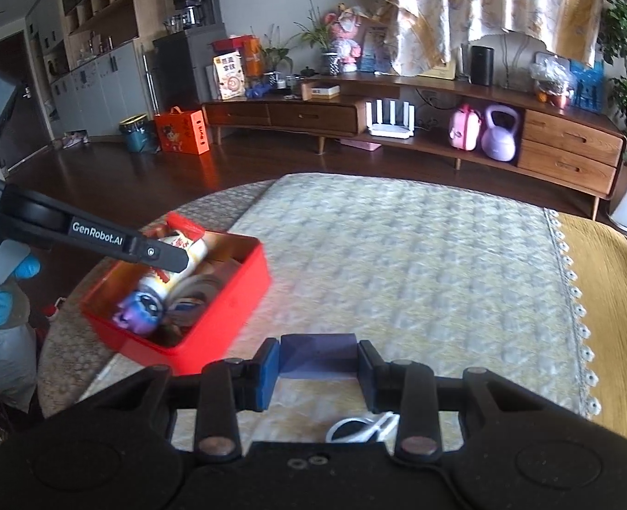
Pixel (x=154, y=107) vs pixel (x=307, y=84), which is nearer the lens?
pixel (x=307, y=84)
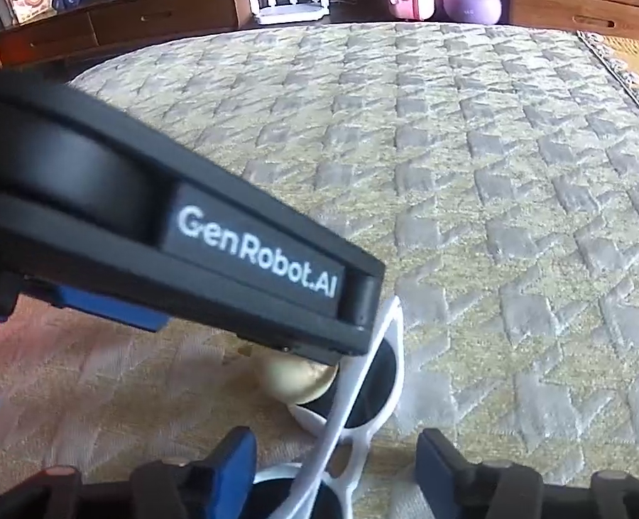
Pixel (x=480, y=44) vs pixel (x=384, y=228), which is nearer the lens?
pixel (x=384, y=228)
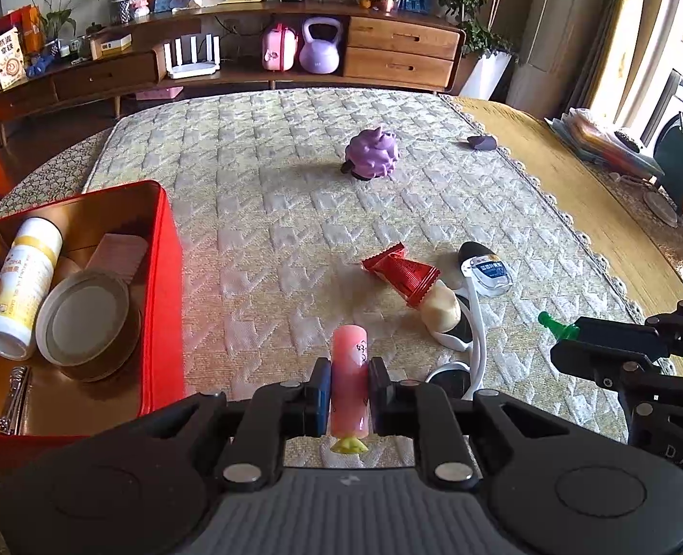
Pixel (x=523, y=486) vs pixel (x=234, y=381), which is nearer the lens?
pixel (x=523, y=486)
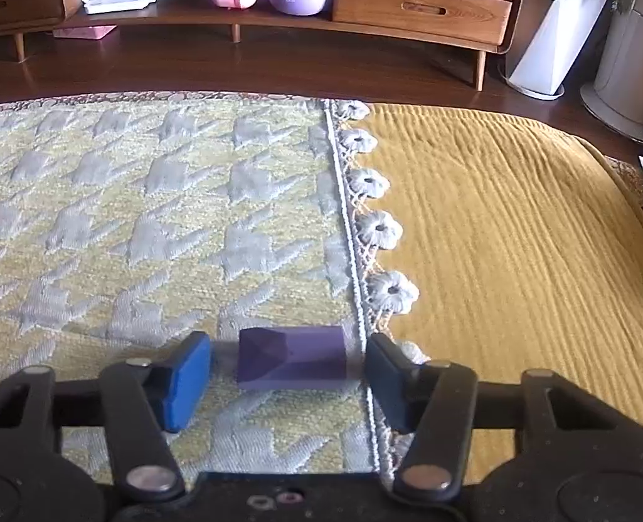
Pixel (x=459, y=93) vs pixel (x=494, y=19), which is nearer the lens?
pixel (x=494, y=19)
